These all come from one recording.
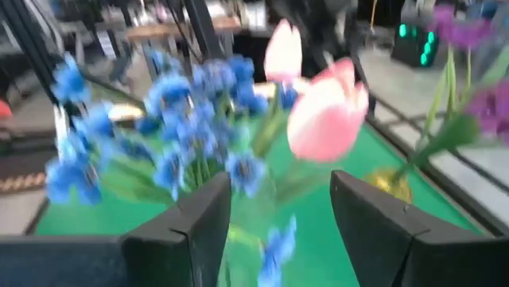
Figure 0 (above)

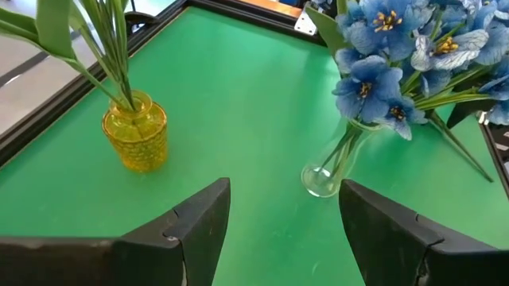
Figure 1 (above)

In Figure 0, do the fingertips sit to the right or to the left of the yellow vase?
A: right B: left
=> B
